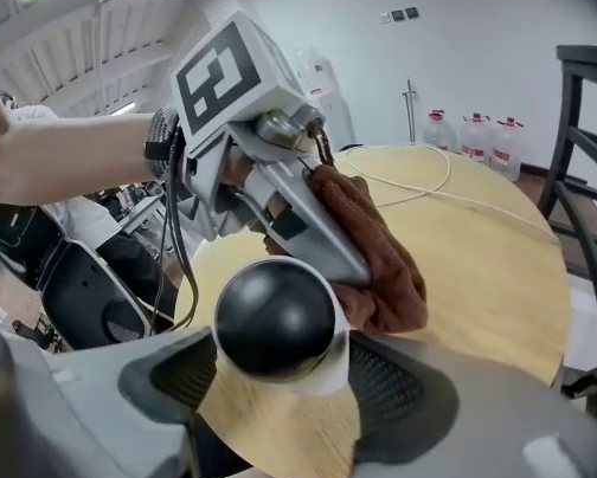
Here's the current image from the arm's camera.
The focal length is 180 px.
[request] How far back from the spot at (167, 357) is the spot at (371, 160) along the optical axis in cm?
[reply] Estimated 36.6 cm.
[request] Can you tell how far the brown cloth at (387, 259) is from the camera in cm?
[reply] The camera is 11.5 cm from the brown cloth at (387, 259).
[request] Find the depth of the spot at (376, 88). Use cm.
[reply] That's 127.6 cm.
